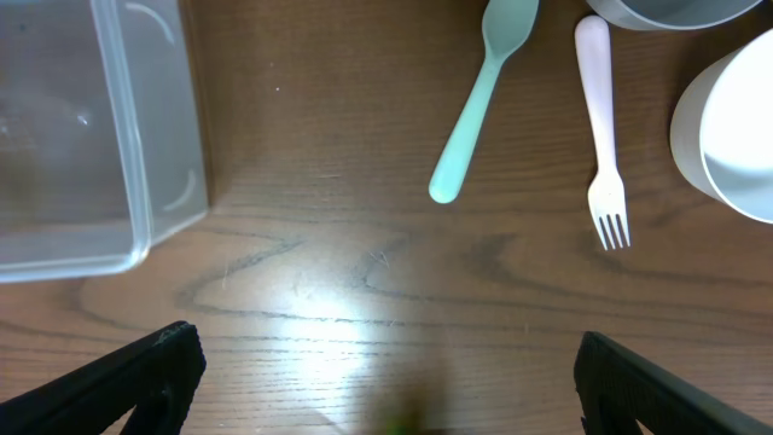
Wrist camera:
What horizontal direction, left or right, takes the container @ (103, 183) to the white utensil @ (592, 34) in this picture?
right
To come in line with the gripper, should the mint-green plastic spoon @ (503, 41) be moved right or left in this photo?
left
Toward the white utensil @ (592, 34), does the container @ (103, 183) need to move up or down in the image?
up
